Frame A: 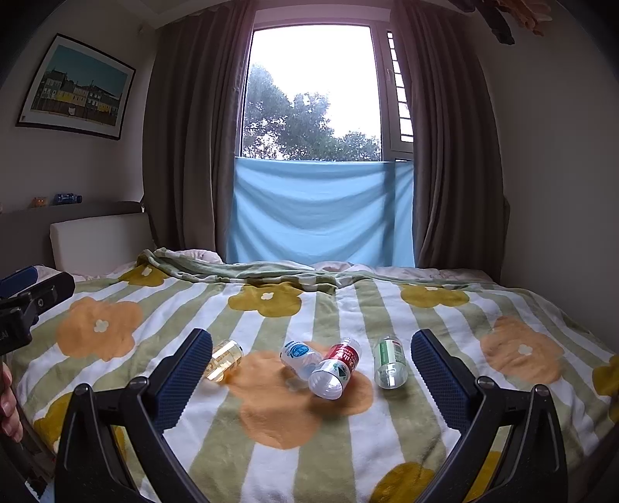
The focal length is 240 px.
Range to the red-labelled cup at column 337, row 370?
roughly 35.3 cm
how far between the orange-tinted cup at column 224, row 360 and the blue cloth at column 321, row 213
roughly 104.8 cm
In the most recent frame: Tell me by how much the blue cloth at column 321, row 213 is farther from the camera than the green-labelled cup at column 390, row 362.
roughly 94.0 cm
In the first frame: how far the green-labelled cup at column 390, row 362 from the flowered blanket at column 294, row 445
roughly 21.0 cm
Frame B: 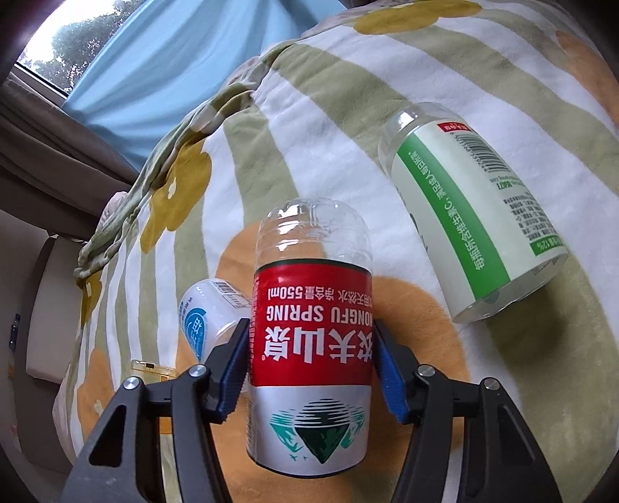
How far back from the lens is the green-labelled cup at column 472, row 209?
roughly 6.9 cm
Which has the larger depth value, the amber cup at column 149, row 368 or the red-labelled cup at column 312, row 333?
the amber cup
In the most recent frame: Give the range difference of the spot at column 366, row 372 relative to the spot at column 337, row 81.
roughly -12.7 cm
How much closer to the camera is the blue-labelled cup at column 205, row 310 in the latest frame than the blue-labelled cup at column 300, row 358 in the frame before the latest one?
26.6 cm
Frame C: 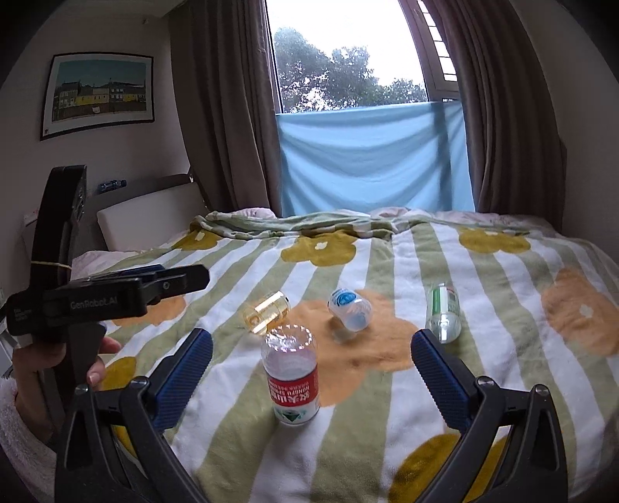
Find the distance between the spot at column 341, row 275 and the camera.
roughly 60.0 cm
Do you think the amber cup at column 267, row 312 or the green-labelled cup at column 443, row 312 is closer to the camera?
the green-labelled cup
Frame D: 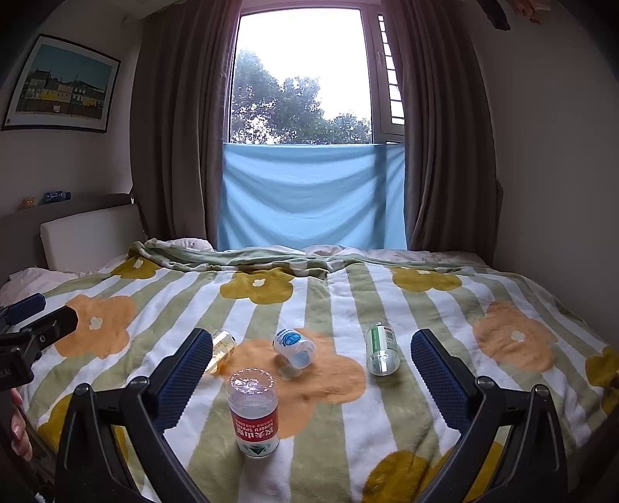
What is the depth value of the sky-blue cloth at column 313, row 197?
roughly 128.3 cm
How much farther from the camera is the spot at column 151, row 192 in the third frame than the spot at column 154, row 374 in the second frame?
80.7 cm
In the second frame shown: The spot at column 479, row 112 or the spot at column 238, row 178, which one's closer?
the spot at column 479, row 112
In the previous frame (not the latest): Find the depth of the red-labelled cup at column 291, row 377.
roughly 22.9 cm
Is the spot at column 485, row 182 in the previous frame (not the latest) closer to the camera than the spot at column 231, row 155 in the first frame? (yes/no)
yes
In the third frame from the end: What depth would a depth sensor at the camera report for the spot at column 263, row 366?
roughly 8.6 cm
